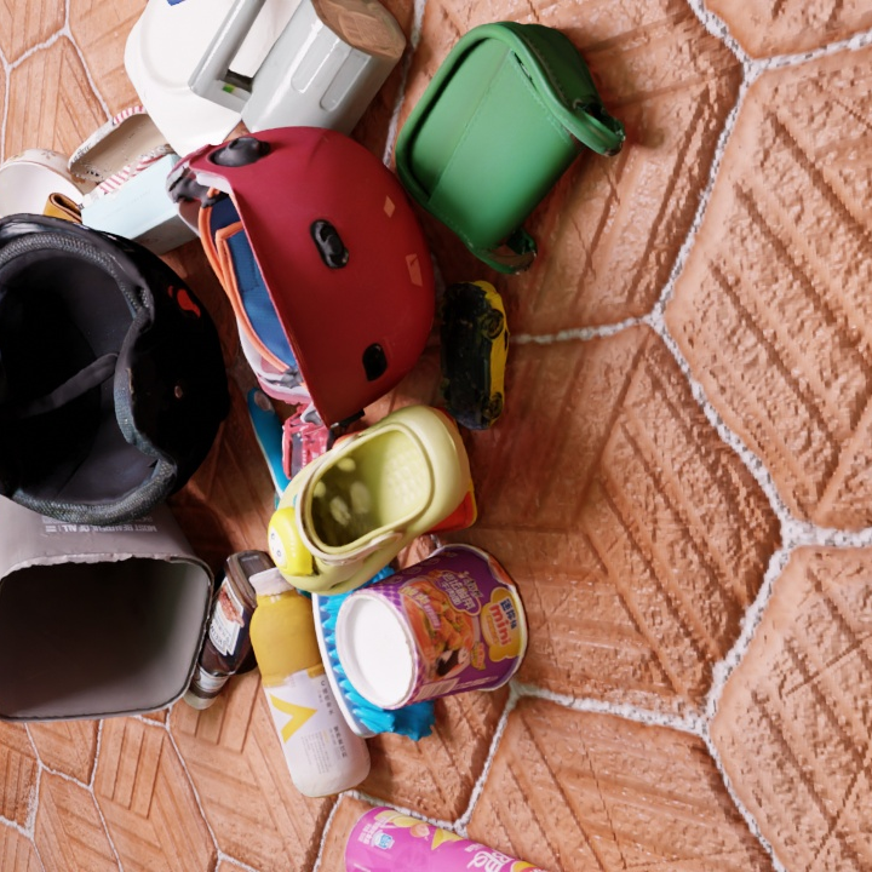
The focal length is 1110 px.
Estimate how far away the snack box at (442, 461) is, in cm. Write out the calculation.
Opposite edges: (378, 421), (475, 520)
Physical size ≈ 9.9 cm
Apparent size = sqrt((475 - 378)^2 + (520 - 421)^2) = 139 px
Depth = focal length * physical size / apparent size = 1110 * 9.9 / 139 = 79.1 cm
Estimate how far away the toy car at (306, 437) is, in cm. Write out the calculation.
Opposite edges: (282, 465), (329, 427)
Physical size ≈ 4.6 cm
Apparent size = sqrt((329 - 282)^2 + (465 - 427)^2) = 60 px
Depth = focal length * physical size / apparent size = 1110 * 4.6 / 60 = 85.1 cm
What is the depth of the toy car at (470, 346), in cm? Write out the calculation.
Opposite edges: (473, 281), (473, 430)
Physical size ≈ 10.1 cm
Apparent size = 430 - 281 = 149 px
Depth = focal length * physical size / apparent size = 1110 * 10.1 / 149 = 75.2 cm
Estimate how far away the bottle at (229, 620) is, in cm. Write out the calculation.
Opposite edges: (256, 550), (209, 707)
Physical size ≈ 15.4 cm
Apparent size = sqrt((256 - 209)^2 + (707 - 550)^2) = 164 px
Depth = focal length * physical size / apparent size = 1110 * 15.4 / 164 = 104.2 cm
